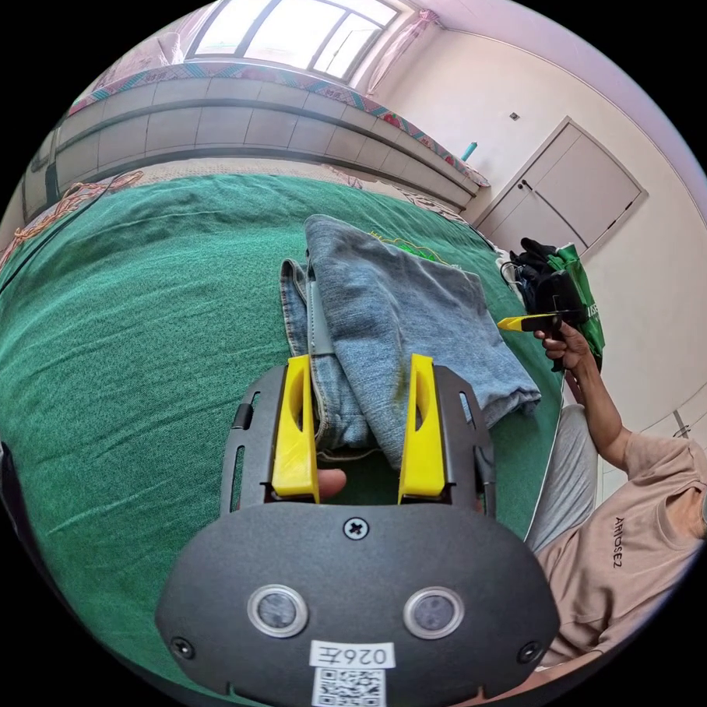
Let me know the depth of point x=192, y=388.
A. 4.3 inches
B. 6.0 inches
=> B
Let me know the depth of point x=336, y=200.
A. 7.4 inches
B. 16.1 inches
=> B
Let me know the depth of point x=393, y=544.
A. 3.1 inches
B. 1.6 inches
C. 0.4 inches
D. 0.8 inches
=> B
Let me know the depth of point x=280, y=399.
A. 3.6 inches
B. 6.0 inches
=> A
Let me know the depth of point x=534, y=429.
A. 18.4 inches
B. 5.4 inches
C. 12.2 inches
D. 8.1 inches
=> C
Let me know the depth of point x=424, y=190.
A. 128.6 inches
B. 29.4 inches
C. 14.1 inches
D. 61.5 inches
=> D
